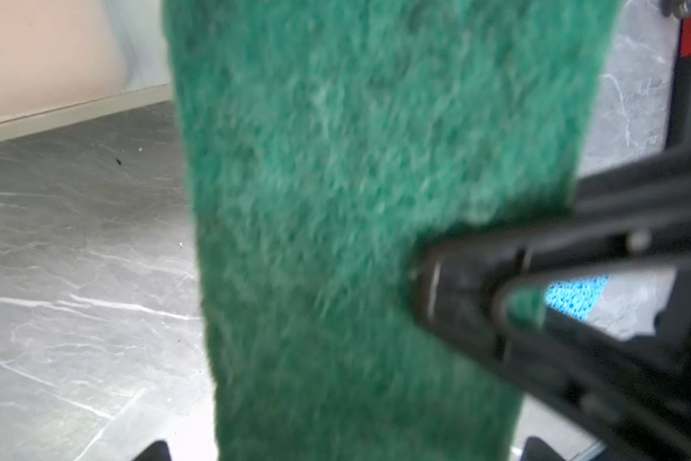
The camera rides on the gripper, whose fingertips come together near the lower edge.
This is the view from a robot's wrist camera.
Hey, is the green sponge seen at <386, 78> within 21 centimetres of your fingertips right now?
Yep.
